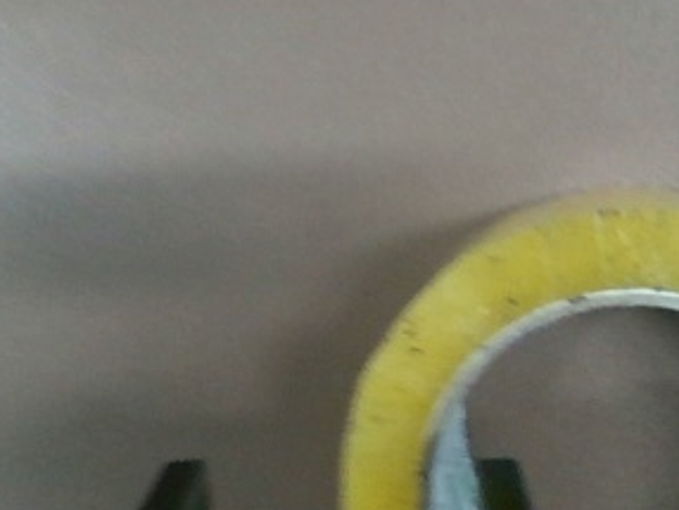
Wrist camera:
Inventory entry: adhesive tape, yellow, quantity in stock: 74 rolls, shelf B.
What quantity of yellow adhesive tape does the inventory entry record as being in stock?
The inventory entry records 74 rolls in stock.
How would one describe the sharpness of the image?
Soft and somewhat blurry
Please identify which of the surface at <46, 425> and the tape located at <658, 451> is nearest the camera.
The tape located at <658, 451>.
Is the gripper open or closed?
The gripper is open, with a gap between its two dark fingertips.
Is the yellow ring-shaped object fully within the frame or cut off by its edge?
Cut off by the edge
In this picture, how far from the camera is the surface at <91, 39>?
About 22.3 cm.
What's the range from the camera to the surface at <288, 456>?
About 22.5 cm.
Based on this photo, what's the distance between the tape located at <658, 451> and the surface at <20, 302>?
About 15.7 cm.
